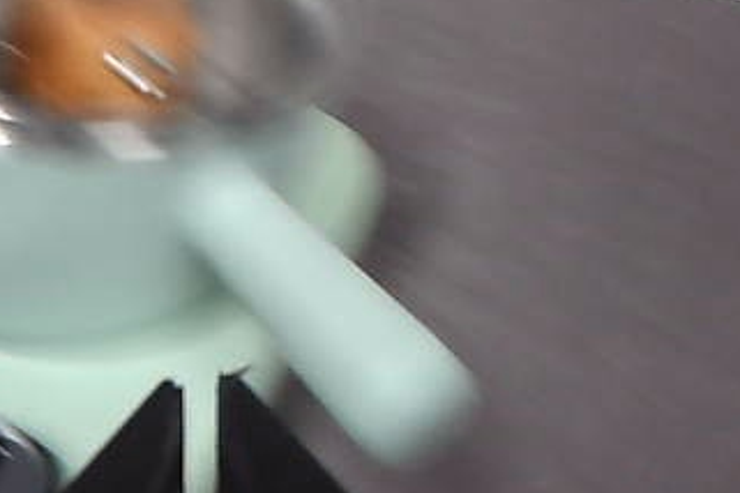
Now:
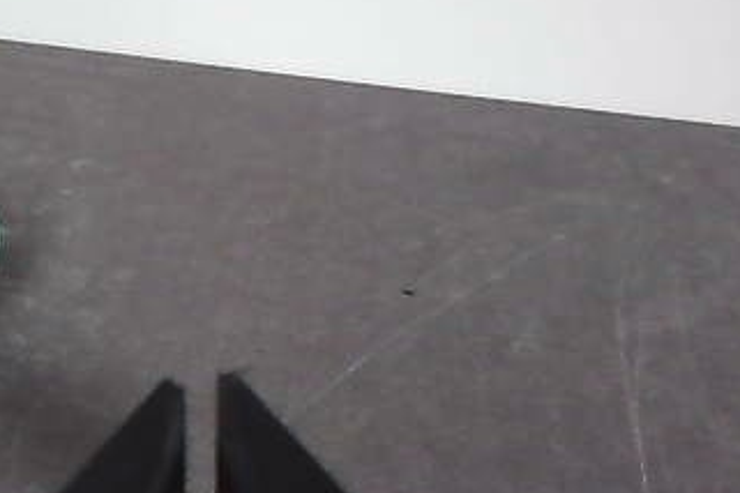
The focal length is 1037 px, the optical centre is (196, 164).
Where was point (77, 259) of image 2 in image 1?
[471, 239]
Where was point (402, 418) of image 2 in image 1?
out of view
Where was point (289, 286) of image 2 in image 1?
[699, 328]
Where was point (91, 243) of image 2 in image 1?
[488, 219]
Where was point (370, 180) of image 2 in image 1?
out of view
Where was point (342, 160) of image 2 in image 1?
out of view
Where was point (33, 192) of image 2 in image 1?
[433, 134]
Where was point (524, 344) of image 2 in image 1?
out of view
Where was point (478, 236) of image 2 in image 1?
out of view
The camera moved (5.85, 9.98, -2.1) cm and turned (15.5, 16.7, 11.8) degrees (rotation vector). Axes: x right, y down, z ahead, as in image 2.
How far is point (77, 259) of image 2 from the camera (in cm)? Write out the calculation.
Same point in image 1: (471, 239)
Lens distortion: small
Corrected for the turn = (471, 239) rotated by (-15.5, -16.7, -11.8) degrees = (208, 497)
Shift in y = 497 - 259 = 238 px
Pixels from centre = 497 - 164 = 333 px
Depth = (focal length * move down - pixels from centre * move ahead) / shift = (1037 * 9.98 - 333 * (-2.1)) / 238 = (10349.26 - (-699.3)) / 238 = 11048.56 / 238 = 46.4 cm
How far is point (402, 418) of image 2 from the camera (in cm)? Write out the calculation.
Same point in image 1: out of view, so can't triangulate
Depth by eye ≈ 38.3 cm
